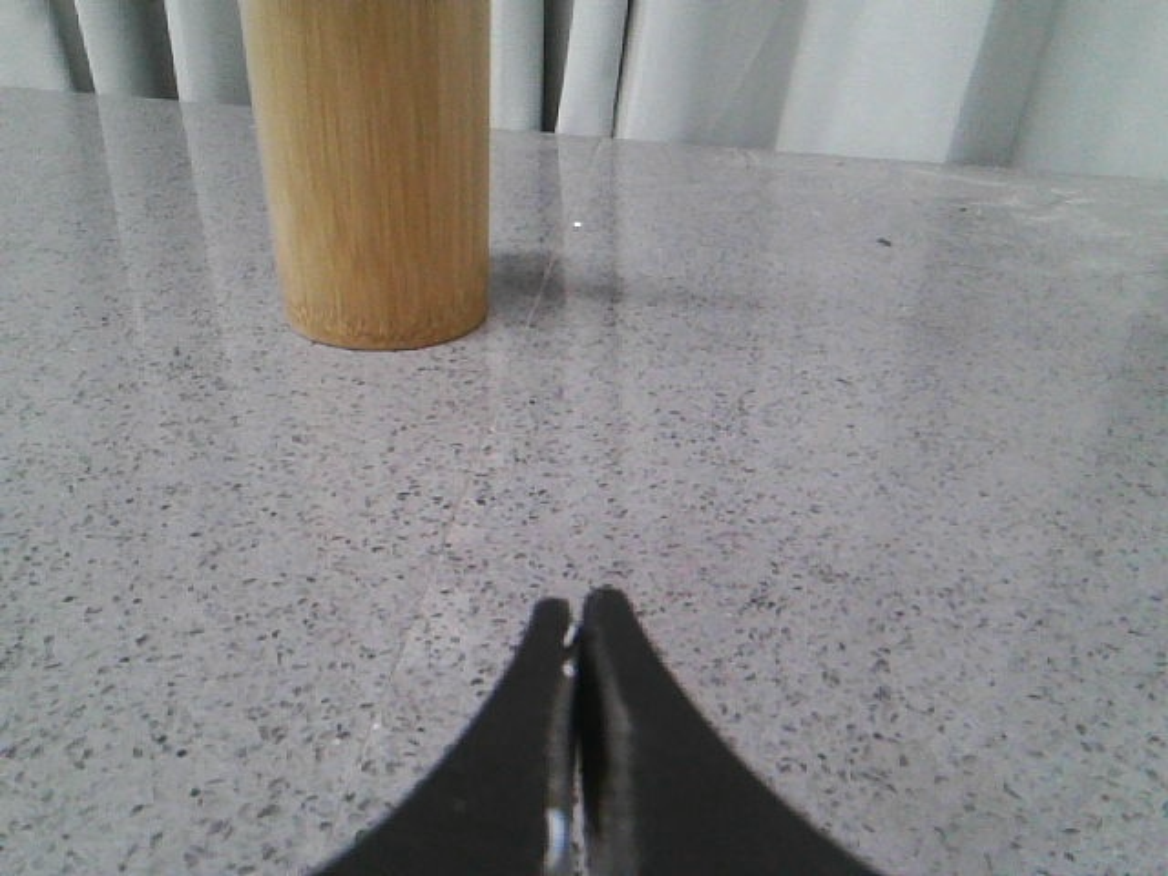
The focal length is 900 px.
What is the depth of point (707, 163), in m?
0.597
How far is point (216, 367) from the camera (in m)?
0.313
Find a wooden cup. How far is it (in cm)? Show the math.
Location: (369, 165)
Endpoints: (265, 175), (488, 175)
Size in the image = 488 - 265 = 223 px
True size: about 7.6 cm
Depth = focal length * true size / size in the image = 900 * 7.6 / 223 = 30.7 cm
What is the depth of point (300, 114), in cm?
28.9
